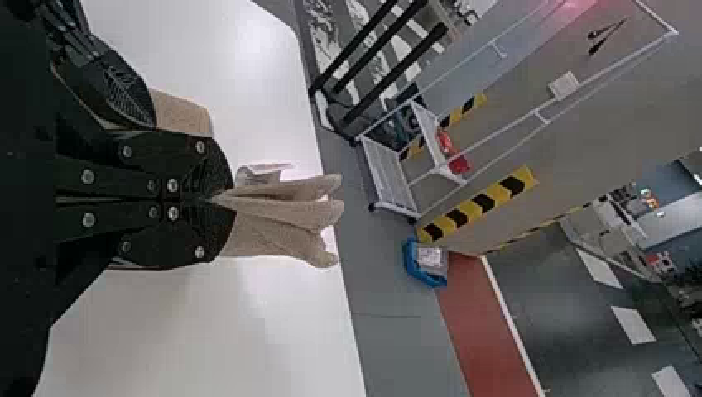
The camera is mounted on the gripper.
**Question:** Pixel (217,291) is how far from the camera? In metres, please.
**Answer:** Roughly 0.37 m

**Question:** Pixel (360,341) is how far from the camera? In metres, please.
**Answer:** Roughly 1.57 m

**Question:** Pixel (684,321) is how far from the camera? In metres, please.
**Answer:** Roughly 10.35 m

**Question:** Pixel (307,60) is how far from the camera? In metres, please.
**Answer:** Roughly 2.65 m

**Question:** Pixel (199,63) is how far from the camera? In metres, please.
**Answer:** Roughly 0.54 m

